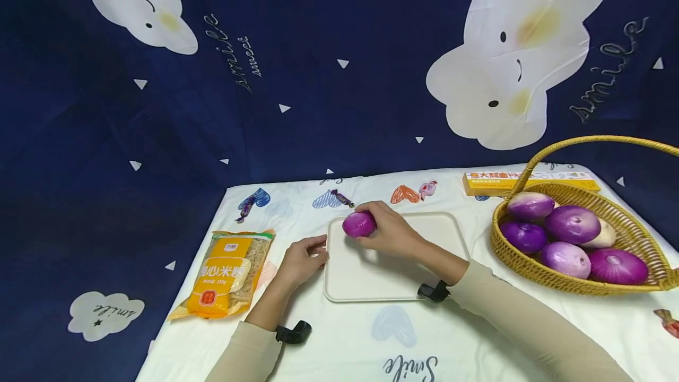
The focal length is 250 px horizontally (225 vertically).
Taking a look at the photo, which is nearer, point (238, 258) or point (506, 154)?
point (238, 258)

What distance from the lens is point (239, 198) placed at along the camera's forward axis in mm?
702

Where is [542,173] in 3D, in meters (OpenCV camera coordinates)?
(0.487, -0.048, 0.618)

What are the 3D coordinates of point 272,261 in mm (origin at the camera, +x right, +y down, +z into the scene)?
(-167, 177, 561)

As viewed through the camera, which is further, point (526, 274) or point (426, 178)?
point (426, 178)

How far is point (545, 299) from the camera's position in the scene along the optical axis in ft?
1.473

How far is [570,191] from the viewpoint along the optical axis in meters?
0.532

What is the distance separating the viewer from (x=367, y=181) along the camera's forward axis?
2.346ft

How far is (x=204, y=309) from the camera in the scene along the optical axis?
46.7cm

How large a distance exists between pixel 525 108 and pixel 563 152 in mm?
309

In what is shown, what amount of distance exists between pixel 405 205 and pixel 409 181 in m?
0.105

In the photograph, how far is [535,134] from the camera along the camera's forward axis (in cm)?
59.1

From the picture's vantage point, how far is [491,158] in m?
0.680

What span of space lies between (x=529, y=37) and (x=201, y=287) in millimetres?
799

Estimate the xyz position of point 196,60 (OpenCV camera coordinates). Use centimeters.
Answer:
(-28.6, -27.6, 47.3)

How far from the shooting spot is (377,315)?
454mm

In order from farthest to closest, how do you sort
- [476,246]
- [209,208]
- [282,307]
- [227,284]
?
[209,208] > [476,246] > [227,284] > [282,307]

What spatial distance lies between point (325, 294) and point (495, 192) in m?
0.481

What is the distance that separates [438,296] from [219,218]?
553 mm

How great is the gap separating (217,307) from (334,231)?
280 millimetres

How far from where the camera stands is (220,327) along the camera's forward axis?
0.458 meters

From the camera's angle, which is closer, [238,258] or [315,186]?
[238,258]

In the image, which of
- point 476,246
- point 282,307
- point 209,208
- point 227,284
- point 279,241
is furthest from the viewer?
point 209,208
